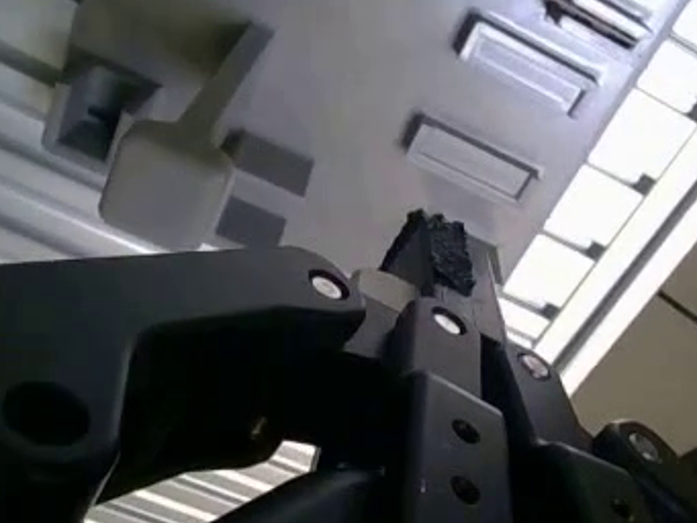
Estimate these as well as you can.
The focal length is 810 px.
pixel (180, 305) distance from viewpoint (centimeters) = 9.2
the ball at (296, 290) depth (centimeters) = no ball in view
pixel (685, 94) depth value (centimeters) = 34.3
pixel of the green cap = green cap not found
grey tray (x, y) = (375, 37)
